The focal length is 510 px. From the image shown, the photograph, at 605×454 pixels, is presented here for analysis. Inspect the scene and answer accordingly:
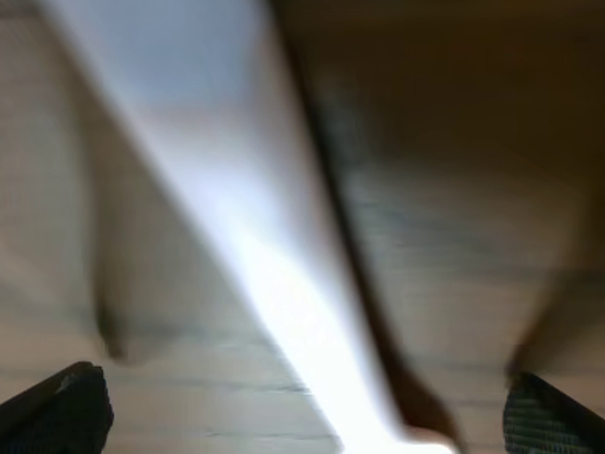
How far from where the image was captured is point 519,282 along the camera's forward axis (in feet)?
0.275

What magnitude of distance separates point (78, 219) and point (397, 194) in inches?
1.98

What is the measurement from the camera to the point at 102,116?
0.070 meters

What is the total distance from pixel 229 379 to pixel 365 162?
57 millimetres

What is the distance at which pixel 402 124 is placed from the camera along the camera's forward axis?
6.8cm

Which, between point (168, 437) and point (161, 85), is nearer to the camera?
point (161, 85)

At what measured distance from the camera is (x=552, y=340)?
92 millimetres

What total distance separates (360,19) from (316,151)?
0.061 feet

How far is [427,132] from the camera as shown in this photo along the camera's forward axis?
0.225 ft

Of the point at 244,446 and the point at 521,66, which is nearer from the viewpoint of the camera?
the point at 521,66

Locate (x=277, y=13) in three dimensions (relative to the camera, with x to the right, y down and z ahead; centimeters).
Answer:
(-0.3, -2.5, 6.0)

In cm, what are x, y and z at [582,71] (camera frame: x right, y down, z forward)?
(3.5, -1.9, 6.3)

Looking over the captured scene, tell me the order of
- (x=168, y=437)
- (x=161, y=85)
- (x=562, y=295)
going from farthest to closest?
(x=168, y=437)
(x=562, y=295)
(x=161, y=85)

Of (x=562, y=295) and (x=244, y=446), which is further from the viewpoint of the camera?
(x=244, y=446)

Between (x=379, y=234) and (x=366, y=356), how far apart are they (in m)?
0.025

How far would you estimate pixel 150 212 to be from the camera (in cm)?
7.9

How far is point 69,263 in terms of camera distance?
0.285 ft

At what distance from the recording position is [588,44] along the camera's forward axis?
6.1cm

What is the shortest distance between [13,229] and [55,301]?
1.7 cm

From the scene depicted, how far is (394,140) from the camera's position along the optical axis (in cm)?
7.0

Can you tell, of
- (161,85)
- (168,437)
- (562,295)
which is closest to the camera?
(161,85)

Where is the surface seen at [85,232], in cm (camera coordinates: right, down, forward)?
(-3.5, 0.1, 8.2)

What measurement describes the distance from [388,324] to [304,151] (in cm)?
3.9
